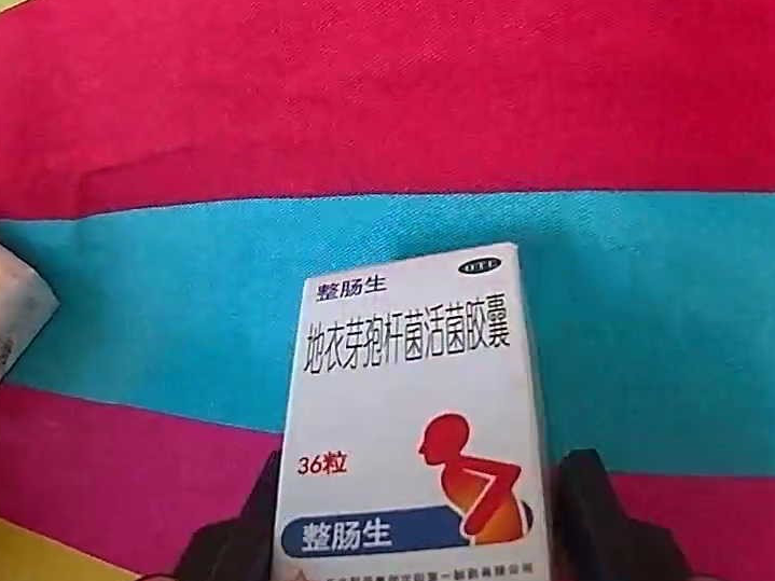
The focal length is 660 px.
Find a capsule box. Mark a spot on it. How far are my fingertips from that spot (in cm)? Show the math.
Where the fingertips would meet: pixel (437, 500), depth ≈ 12.9 cm
Capsule box: pixel (414, 441), depth ≈ 10.5 cm
Forward = object depth - fingertip depth = 10.5 - 12.9 = -2.4 cm
Right of the fingertips ≈ -0.4 cm
Down from the fingertips ≈ -1.7 cm
Distance = √(forward² + right² + down²) = √((-2.4)² + (-0.4)² + (-1.7)²) = 3.0 cm
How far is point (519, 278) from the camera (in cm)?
12.0
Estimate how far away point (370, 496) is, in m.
0.101
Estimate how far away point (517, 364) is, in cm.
11.0
